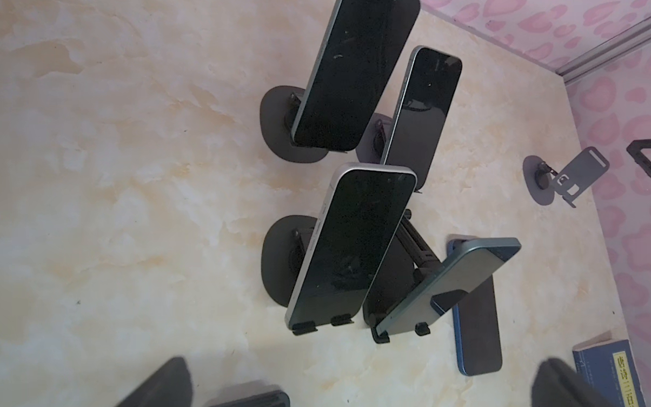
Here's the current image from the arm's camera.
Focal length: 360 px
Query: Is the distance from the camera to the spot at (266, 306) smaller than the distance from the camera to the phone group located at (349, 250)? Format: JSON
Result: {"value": false}
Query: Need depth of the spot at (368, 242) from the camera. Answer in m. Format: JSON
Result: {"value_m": 0.284}
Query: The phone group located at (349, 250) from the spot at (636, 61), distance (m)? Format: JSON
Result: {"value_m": 0.771}
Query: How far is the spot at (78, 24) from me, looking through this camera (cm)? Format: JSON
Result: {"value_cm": 31.5}
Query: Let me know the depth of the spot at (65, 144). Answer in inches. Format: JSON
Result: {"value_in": 11.6}
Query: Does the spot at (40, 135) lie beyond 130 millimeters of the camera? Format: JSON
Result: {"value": true}
